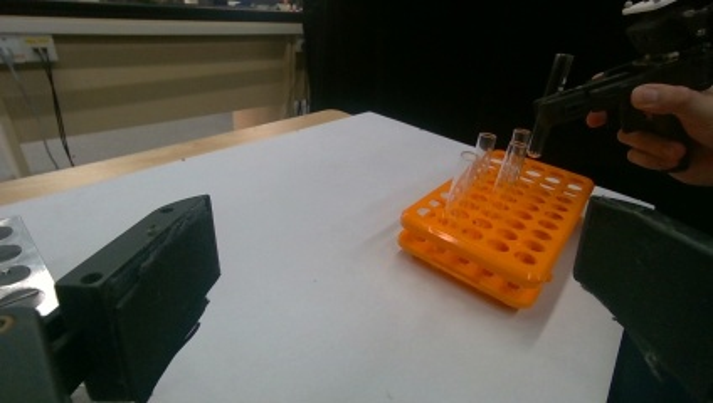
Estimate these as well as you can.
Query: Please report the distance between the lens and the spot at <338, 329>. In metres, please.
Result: 0.267 m
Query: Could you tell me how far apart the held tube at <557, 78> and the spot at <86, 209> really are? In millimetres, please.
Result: 481 mm
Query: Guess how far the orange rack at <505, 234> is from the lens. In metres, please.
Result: 0.318 m
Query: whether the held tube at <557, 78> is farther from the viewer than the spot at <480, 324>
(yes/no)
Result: yes
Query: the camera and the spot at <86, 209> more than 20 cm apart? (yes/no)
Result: yes
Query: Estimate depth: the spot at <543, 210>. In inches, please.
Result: 13.9 in
